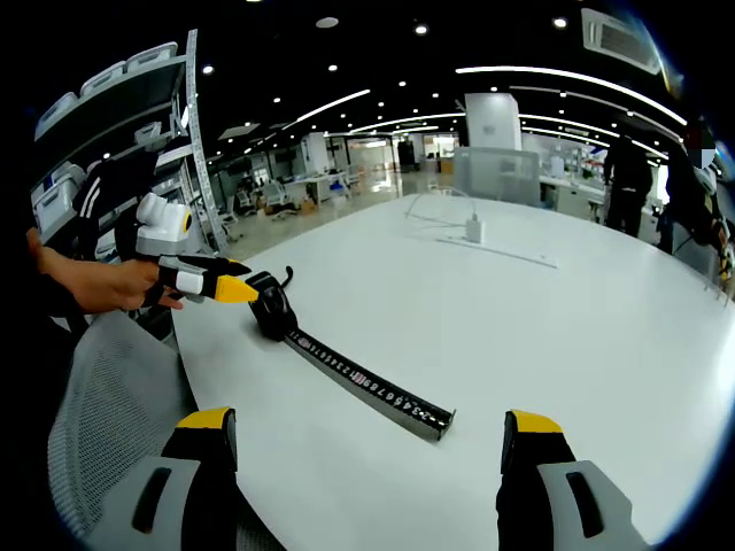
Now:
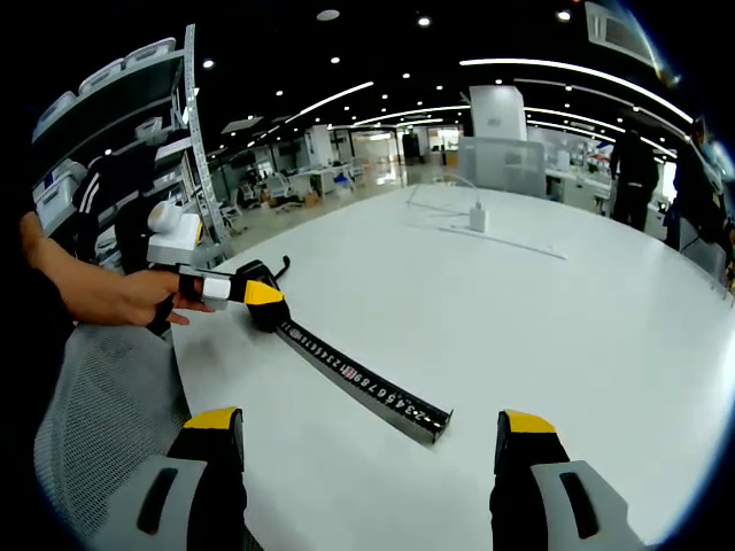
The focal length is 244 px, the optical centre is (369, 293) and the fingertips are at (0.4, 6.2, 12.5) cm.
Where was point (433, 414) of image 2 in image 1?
[437, 414]
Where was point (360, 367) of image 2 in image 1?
[368, 374]
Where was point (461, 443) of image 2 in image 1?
[464, 442]
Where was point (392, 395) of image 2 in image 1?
[399, 398]
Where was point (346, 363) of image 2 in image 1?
[355, 369]
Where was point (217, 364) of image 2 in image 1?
[226, 370]
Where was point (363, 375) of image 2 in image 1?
[372, 381]
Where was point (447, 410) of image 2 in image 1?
[450, 410]
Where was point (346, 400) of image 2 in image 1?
[354, 403]
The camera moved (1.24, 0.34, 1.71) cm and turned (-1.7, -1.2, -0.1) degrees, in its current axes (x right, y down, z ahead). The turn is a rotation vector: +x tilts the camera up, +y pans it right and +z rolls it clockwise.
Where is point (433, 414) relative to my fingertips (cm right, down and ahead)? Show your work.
In image 1: (437, 414)
Lens distortion: too large to triangulate
Depth ~ 17.0 cm
Right of the camera ~ 5.0 cm
Down from the camera ~ 9.5 cm
From the fingertips = (right, down, depth) - fingertips = (5.0, 9.5, 17.0) - (0.4, 6.2, 12.5) = (4.6, 3.3, 4.5) cm
If I closed now, would that point be between the fingertips? no
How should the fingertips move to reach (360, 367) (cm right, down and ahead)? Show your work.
In image 1: (368, 374)
Lens distortion: small
With the camera's turn undone = (368, 374) rotated by (1.7, 1.2, 0.1) degrees = (373, 366)
Parallax in x = 373 - 360 = 13 px
Pixels from centre = 373 - 369 = 4 px
Depth = (focal length * move right - pixels from centre * move ahead) / parallax = (244 * 1.24 - 4 * 1.71) / 13 = (302.56 - 6.84) / 13 = 295.72 / 13 = 22.7 cm
Right of the camera ~ -1.0 cm
Down from the camera ~ 7.2 cm
From the fingertips = (right, down, depth) - fingertips = (-1.0, 7.2, 22.7) - (0.4, 6.2, 12.5) = (-1.4, 1.0, 10.2) cm
If I closed now, would that point be between the fingertips? no
